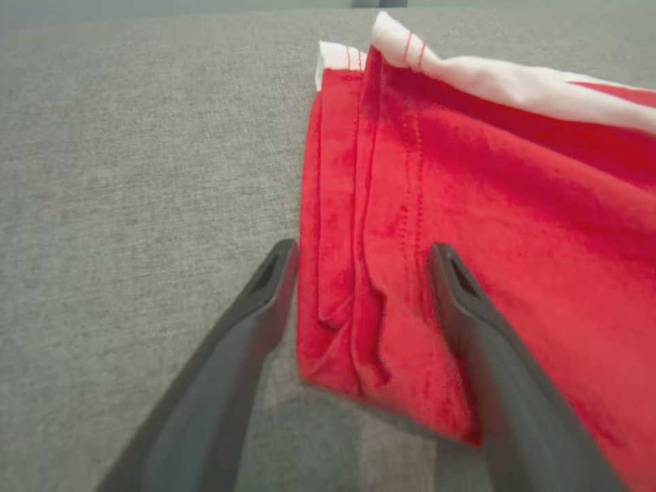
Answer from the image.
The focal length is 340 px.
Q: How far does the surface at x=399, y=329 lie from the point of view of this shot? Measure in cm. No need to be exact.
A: roughly 8 centimetres
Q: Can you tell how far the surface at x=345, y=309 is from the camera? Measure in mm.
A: roughly 90 millimetres
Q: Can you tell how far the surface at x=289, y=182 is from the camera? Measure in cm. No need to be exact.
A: roughly 12 centimetres
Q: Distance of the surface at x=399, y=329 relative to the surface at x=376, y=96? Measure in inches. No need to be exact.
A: roughly 3 inches
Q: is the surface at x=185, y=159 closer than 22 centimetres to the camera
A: yes
